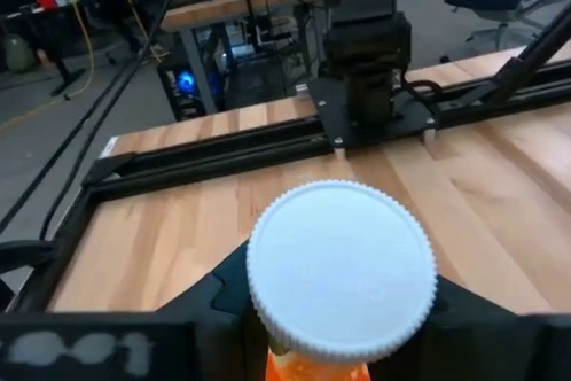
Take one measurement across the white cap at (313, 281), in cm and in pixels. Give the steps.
Real span ≈ 2.5 cm
Edges: (248, 285), (435, 275)
Span in the image = √((435 - 248)² + (285 - 275)²) = 187 px
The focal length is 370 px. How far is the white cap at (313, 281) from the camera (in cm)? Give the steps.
Depth = focal length · real span / span in the image = 370 · 2.5 / 187 = 4.9 cm
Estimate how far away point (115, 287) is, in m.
0.35
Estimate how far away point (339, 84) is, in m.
0.54
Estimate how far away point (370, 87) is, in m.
0.42
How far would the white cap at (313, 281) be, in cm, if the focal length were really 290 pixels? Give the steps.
Depth = focal length · real span / span in the image = 290 · 2.5 / 187 = 3.9 cm
